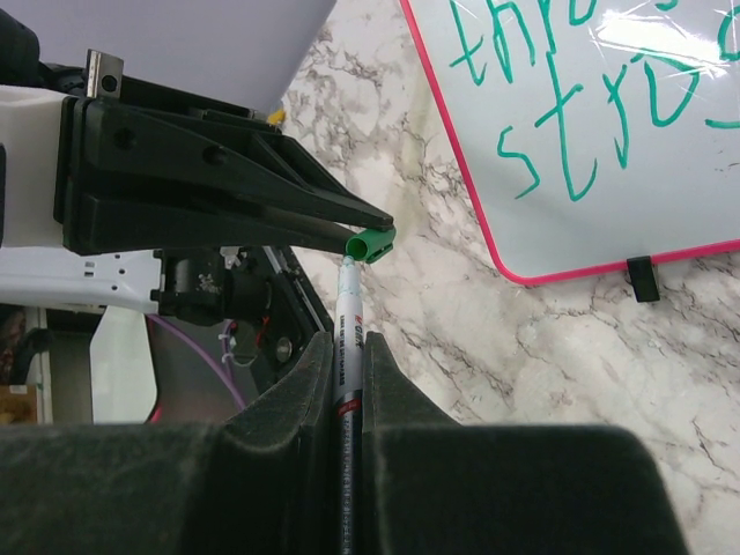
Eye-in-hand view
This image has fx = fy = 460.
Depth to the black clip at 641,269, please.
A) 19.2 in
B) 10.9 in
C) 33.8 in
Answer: B)
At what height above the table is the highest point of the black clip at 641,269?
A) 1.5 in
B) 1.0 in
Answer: A)
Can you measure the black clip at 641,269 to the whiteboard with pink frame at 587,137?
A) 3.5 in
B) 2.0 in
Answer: A)
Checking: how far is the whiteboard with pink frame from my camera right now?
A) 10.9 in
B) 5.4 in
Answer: A)
